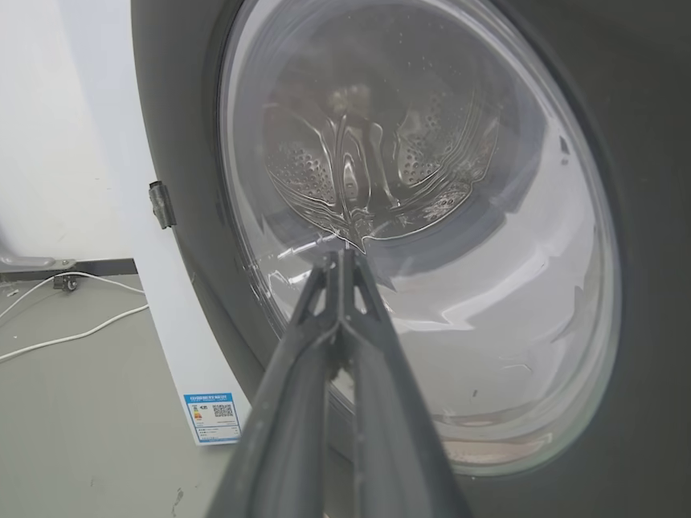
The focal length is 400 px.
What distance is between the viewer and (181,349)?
0.53m

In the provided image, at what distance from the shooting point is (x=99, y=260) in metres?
1.12

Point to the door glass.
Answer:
(416, 226)

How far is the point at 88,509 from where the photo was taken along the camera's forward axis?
1.920 feet

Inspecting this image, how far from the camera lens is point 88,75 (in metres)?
0.35

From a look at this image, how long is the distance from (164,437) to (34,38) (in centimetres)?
88.8

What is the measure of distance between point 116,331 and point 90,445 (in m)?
0.32

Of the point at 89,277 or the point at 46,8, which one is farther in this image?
the point at 89,277

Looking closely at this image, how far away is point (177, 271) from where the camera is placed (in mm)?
462

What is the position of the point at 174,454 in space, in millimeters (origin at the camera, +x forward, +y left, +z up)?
(656, 280, -319)

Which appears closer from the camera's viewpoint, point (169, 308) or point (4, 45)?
point (169, 308)

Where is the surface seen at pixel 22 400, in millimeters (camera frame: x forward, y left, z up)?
(770, 633, -278)

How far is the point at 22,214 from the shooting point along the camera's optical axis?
1.03m

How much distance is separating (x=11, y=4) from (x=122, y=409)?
0.88 metres

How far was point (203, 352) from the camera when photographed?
0.53 meters

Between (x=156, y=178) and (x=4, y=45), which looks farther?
(x=4, y=45)

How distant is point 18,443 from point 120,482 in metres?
0.24

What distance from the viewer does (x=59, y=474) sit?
635 mm
